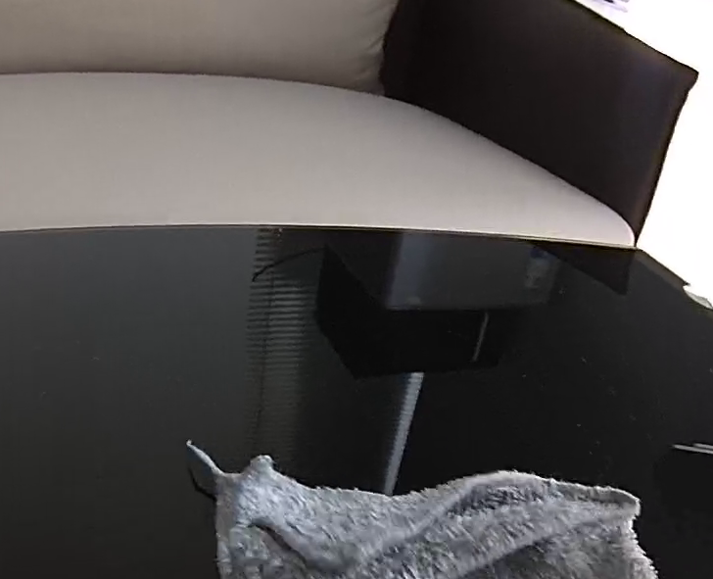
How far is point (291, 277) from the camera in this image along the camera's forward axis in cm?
39.8

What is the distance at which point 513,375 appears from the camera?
34.7 cm

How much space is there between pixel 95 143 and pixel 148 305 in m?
0.382

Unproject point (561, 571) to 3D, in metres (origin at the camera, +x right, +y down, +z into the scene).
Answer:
(0.056, 0.074, 0.180)

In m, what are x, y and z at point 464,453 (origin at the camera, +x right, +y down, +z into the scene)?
(0.043, 0.065, 0.285)

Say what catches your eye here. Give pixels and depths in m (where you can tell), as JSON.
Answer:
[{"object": "sofa", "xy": [151, 154], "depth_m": 0.659}, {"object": "black glass table", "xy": [13, 427]}, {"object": "grey towel", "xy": [435, 536]}]

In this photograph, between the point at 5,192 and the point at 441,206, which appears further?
the point at 441,206

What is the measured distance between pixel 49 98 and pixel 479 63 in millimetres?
653

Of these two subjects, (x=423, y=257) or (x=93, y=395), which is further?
(x=423, y=257)

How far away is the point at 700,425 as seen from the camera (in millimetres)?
341

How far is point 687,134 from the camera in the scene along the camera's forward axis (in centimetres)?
143.0

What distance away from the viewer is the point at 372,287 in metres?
0.405

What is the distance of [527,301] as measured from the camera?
1.406ft

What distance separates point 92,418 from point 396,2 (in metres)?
1.109

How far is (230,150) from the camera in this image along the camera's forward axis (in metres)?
0.711

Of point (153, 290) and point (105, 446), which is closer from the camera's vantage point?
point (105, 446)

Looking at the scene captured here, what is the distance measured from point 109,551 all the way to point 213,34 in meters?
0.999

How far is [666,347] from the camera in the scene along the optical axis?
1.365 ft
